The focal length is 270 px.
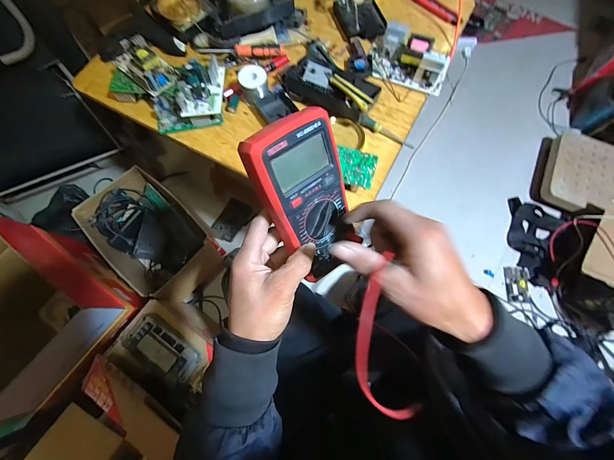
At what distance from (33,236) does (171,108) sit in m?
0.531

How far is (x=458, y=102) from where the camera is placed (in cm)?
118.4

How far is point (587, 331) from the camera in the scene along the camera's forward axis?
0.892 meters

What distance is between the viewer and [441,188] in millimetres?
1139

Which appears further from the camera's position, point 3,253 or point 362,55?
point 3,253

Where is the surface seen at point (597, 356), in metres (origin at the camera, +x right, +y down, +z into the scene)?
(0.945, 0.411, 0.892)

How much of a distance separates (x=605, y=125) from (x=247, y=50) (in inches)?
53.05

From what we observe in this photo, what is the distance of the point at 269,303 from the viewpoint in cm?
26.4

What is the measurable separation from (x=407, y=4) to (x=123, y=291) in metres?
0.994

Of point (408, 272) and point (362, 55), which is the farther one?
point (362, 55)

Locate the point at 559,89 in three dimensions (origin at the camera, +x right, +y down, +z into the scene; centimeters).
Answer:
(107.0, -59.8, 116.3)

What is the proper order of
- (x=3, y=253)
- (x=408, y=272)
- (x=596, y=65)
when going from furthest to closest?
(x=596, y=65) > (x=3, y=253) > (x=408, y=272)

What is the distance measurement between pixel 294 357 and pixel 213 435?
0.948ft

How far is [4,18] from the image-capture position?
58.2cm

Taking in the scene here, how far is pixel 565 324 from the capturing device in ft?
2.998

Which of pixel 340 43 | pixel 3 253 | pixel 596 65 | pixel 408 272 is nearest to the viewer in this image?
pixel 408 272

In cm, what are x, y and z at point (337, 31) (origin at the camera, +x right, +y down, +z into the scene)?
(6.7, -43.4, 59.8)

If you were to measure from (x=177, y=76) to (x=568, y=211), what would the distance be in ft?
4.216

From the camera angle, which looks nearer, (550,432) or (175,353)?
(550,432)

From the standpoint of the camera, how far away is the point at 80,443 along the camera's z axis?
59.4 cm

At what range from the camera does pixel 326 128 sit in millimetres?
265

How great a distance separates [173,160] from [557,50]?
1.760 meters

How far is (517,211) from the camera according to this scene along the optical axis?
3.427ft
